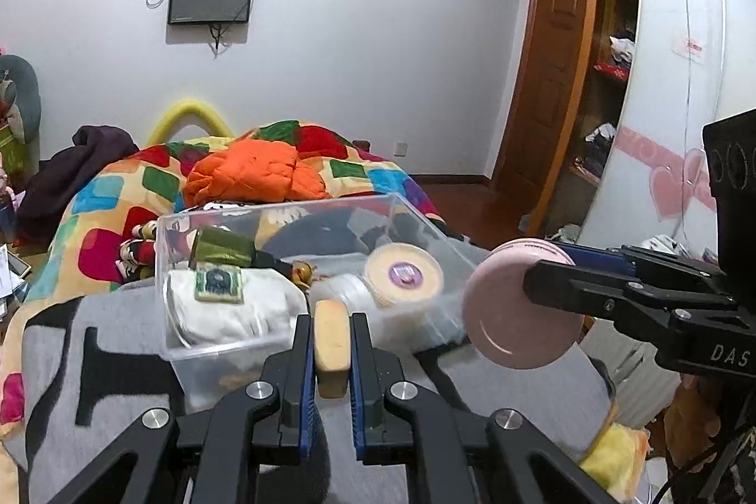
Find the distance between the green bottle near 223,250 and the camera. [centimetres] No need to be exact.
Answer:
27 cm
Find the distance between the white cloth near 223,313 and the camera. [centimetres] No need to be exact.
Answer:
21 cm
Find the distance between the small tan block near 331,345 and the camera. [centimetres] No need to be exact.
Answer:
10 cm
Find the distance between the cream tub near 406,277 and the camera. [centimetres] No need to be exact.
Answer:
27 cm
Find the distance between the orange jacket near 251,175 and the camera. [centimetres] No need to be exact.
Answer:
52 cm
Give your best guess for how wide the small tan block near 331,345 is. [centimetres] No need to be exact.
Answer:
1 cm
